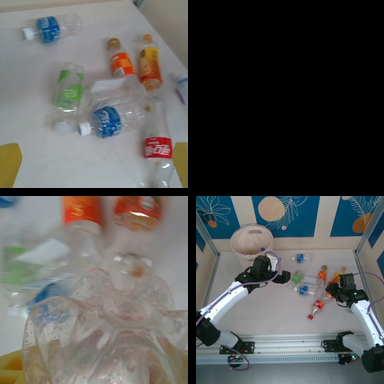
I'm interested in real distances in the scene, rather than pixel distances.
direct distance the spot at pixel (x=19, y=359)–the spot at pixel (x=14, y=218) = 412 millimeters
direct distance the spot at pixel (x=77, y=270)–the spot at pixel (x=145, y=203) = 136 millimeters
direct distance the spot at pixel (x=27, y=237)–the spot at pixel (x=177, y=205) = 310 millimeters
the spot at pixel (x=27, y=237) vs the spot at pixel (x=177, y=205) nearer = the spot at pixel (x=177, y=205)
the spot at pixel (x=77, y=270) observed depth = 263 millimeters
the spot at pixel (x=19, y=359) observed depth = 72 millimeters
